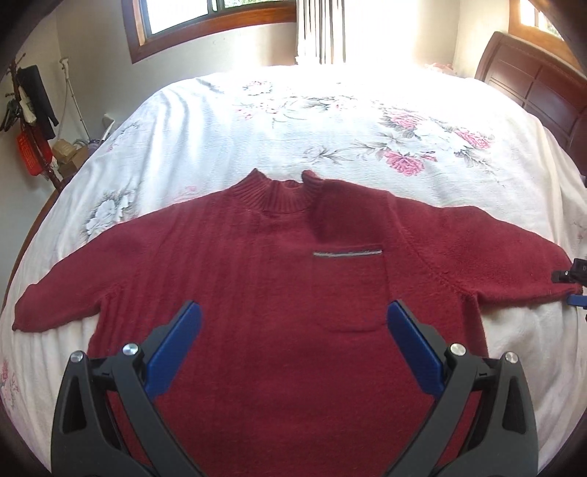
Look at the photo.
**Question:** Compare the depth of point x=185, y=243 and point x=206, y=408; which is closer to the camera?
**Answer:** point x=206, y=408

**Question:** I want to know how far point x=285, y=366 is from point x=120, y=211.
**Answer:** approximately 40.2 cm

**Question:** Point x=207, y=421 — depth?
**Answer:** approximately 14.1 cm

**Question:** Judging from the image, how far is point x=161, y=71 from point x=206, y=408?
**Answer:** approximately 208.9 cm

**Question:** How far into the scene is point x=120, y=211, counting from the camera?
**Answer:** approximately 33.8 cm

